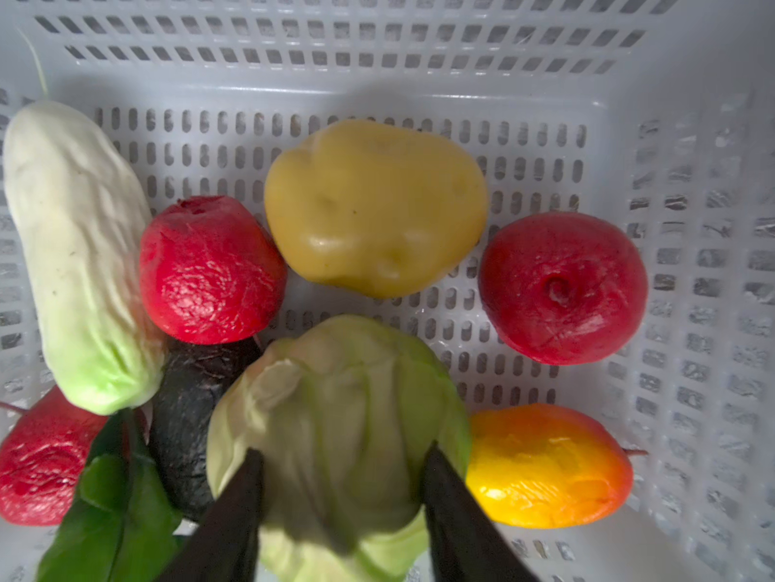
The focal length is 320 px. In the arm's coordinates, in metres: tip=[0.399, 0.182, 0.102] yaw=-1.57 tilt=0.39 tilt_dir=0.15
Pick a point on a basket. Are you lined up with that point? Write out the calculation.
Basket: pixel (349, 40)
Going straight down, the gripper lands at: (341, 467)
Error right in the image ≈ 0.001 m
Error up in the image ≈ 0.141 m
Image right, in the arm's axes = (cos(yaw), sin(yaw)) = (cos(-1.57), sin(-1.57)) = (0.001, -1.000)
Image up, in the arm's axes = (-sin(yaw), cos(yaw)) = (1.000, 0.001)
Move = error right * image right + error up * image up = 0.001 * (0.001, -1.000) + 0.141 * (1.000, 0.001) = (0.141, -0.001) m
New position = tip + move = (0.399, 0.182) + (0.141, -0.001) = (0.540, 0.181) m
Distance to move = sqrt(0.141^2 + (-0.001)^2) = 0.141 m
Lined up (within 0.02 m)? 0.141 >= 0.02, so no
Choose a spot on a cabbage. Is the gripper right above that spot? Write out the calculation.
Cabbage: pixel (333, 393)
Going straight down, the gripper lands at: (341, 467)
Error right in the image ≈ -0.002 m
Error up in the image ≈ 0.020 m
Image right, in the arm's axes = (cos(yaw), sin(yaw)) = (cos(-1.57), sin(-1.57)) = (0.001, -1.000)
Image up, in the arm's axes = (-sin(yaw), cos(yaw)) = (1.000, 0.001)
Move = error right * image right + error up * image up = -0.002 * (0.001, -1.000) + 0.020 * (1.000, 0.001) = (0.020, 0.002) m
New position = tip + move = (0.399, 0.182) + (0.020, 0.002) = (0.419, 0.184) m
Distance to move = sqrt(0.020^2 + 0.002^2) = 0.02010 m
Lined up (within 0.02 m)? 0.02010 >= 0.02, so no
